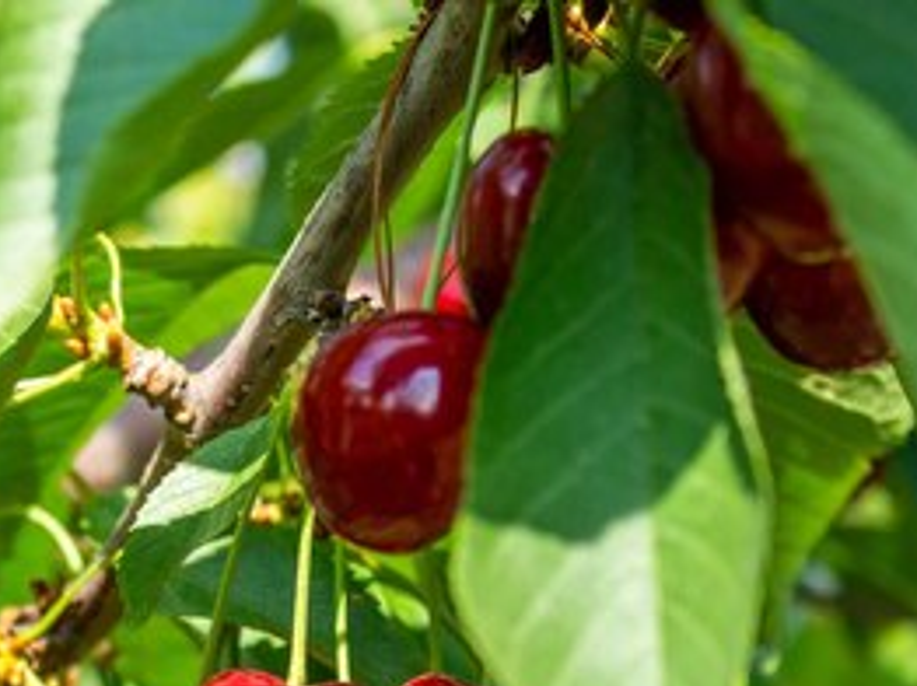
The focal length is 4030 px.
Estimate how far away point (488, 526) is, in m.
0.36
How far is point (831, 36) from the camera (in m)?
0.38
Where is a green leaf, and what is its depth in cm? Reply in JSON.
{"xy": [617, 488], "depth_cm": 36.1}
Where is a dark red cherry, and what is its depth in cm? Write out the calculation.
Position in the image: (390, 428)
Edges: (365, 544), (414, 313)
Size in pixels = sqrt((414 - 365)^2 + (544 - 313)^2) = 236 px
Physical size ≈ 2.4 cm
Depth = focal length * physical size / size in pixels = 4030 * 2.4 / 236 = 41.0 cm
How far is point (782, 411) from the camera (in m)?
0.52
